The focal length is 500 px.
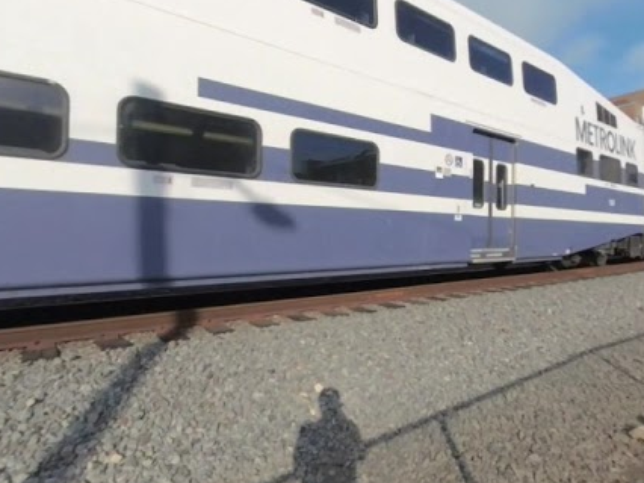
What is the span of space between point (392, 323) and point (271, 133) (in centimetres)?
235

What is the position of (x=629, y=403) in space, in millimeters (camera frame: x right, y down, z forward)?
(2469, 1299, 3797)

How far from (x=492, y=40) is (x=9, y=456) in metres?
8.00

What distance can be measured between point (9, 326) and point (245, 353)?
251 centimetres

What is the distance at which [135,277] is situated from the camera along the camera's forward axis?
439 cm

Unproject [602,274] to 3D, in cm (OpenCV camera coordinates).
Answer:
(590, 70, 996)

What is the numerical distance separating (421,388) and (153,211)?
272 centimetres

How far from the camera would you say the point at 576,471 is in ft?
9.15

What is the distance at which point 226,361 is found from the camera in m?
4.00

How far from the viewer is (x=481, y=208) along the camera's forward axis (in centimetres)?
755

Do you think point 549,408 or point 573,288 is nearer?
point 549,408

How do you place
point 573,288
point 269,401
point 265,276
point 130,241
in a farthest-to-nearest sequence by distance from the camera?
point 573,288, point 265,276, point 130,241, point 269,401

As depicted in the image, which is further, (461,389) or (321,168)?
(321,168)

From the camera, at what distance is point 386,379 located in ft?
12.9

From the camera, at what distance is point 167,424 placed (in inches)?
121

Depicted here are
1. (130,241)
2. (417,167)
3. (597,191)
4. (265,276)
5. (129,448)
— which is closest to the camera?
(129,448)

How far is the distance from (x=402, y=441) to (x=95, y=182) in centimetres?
308

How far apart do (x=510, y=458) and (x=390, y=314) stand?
280cm

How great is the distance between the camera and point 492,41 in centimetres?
781

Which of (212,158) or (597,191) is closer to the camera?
(212,158)

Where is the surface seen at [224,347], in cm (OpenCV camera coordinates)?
(-80, 88, 428)

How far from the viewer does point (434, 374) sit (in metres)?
4.11

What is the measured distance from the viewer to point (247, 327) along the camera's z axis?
15.9 ft
